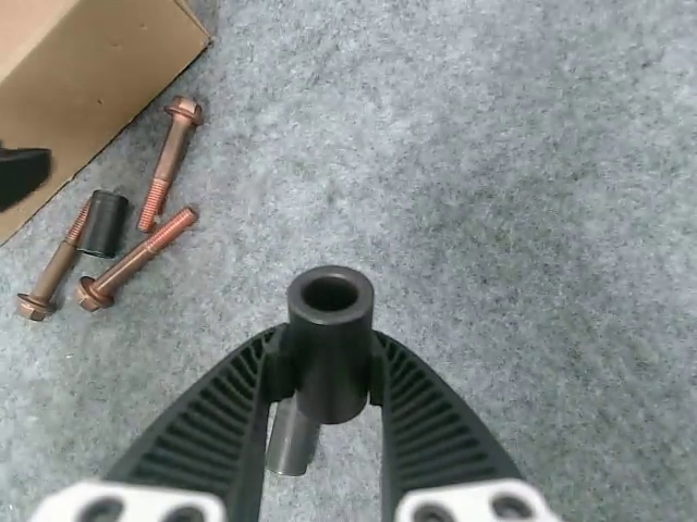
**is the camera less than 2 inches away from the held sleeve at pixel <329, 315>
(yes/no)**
No.

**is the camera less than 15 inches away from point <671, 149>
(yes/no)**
Yes.

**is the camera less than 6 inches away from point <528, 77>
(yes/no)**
No.

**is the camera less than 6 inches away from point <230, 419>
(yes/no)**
Yes.

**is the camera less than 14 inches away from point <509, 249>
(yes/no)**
Yes.

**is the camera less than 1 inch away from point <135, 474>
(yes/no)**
No.

